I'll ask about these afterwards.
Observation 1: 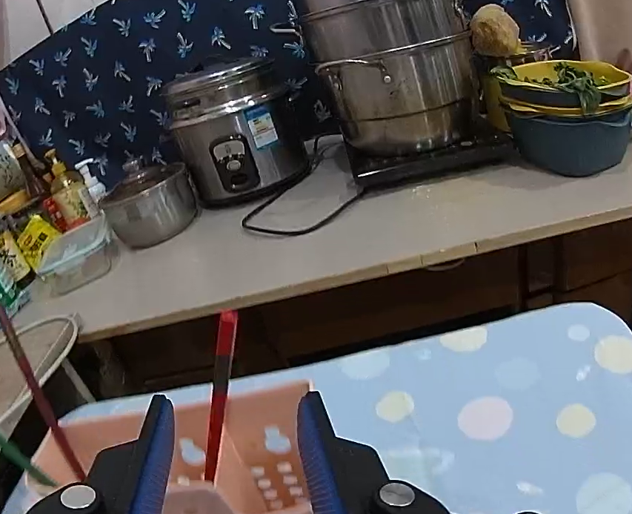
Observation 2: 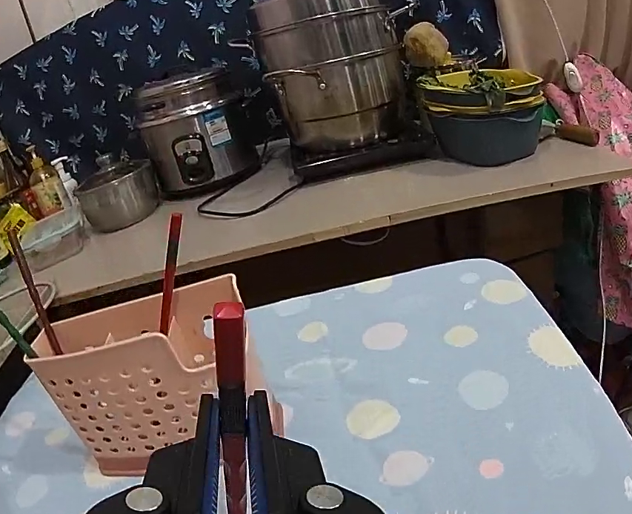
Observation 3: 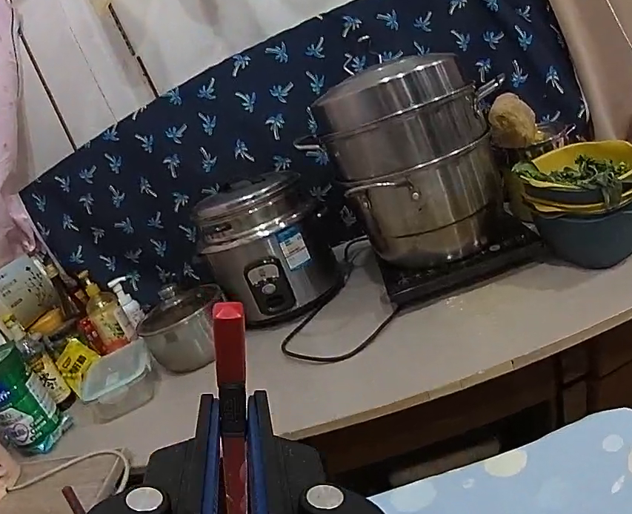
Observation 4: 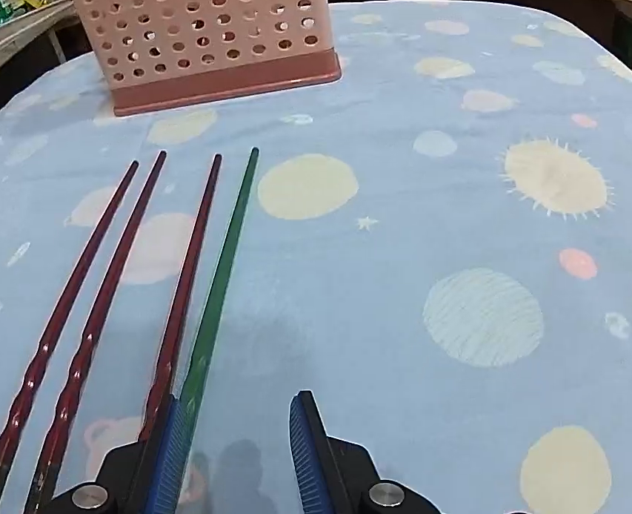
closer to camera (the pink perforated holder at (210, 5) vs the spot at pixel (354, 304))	spot at pixel (354, 304)
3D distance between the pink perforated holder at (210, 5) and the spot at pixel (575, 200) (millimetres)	256
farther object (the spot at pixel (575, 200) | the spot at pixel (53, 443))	spot at pixel (575, 200)
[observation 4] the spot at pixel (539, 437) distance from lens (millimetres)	133
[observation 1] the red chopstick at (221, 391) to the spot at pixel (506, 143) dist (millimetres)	665
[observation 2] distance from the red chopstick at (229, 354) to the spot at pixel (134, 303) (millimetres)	297
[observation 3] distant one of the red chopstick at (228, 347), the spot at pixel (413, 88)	spot at pixel (413, 88)
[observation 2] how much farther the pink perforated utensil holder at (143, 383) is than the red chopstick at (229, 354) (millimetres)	221
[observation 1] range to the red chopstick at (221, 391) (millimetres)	208
